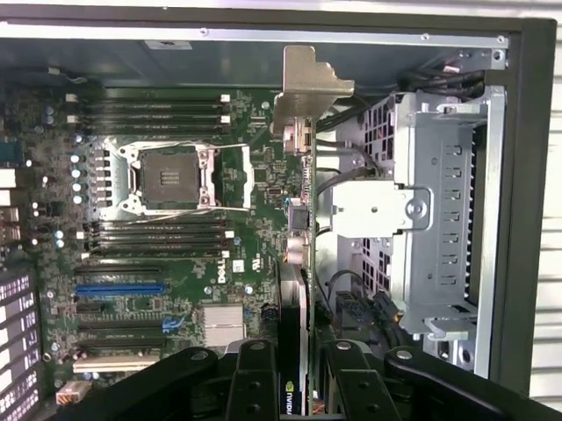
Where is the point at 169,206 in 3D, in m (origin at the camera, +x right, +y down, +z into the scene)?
(-0.115, -0.008, 0.359)

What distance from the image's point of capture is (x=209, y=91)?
1.145 ft

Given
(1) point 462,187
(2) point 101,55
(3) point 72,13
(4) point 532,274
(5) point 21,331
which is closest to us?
(3) point 72,13

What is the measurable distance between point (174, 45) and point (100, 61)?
8.3 cm

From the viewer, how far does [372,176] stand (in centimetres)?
31.1

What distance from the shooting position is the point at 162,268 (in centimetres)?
36.5

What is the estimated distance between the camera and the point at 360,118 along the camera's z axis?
37.9 cm

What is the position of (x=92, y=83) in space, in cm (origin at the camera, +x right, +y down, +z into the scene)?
(-18.4, -12.9, 33.6)

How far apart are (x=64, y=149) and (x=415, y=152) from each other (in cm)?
33.9

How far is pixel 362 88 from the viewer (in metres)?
0.352

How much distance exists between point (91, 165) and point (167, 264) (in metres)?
0.127

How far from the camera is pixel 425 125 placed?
0.285m

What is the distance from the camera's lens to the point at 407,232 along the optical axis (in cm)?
29.9

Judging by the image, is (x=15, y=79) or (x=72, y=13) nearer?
(x=72, y=13)

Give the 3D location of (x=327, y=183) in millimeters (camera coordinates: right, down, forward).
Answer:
(42, -27, 305)

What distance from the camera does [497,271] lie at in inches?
9.15

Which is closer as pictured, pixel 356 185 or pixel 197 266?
pixel 356 185

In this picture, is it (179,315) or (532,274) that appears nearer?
(532,274)

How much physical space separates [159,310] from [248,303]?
9.7cm

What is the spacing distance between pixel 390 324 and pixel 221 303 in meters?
0.176

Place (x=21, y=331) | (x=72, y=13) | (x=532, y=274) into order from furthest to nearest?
1. (x=21, y=331)
2. (x=532, y=274)
3. (x=72, y=13)

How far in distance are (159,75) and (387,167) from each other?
224 millimetres

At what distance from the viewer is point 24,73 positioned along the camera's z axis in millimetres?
298
